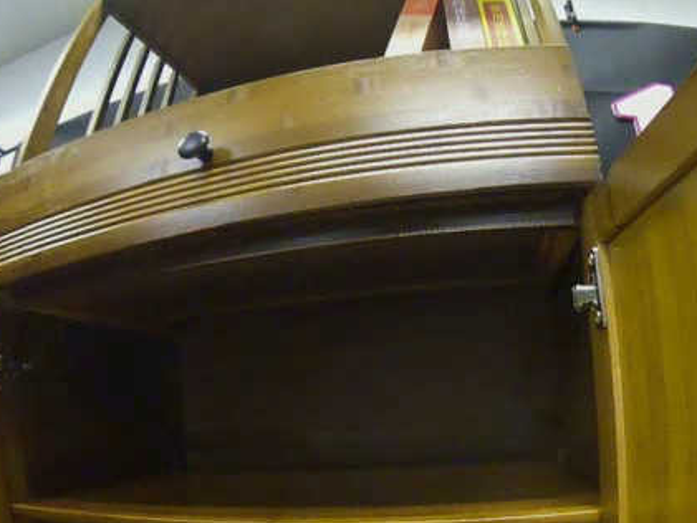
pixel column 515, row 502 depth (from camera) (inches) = 14
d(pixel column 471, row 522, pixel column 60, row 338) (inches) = 21
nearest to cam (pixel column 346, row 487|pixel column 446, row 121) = pixel column 446, row 121
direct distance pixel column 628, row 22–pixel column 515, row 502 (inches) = 51
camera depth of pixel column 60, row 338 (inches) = 23
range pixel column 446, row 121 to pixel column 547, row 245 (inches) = 6
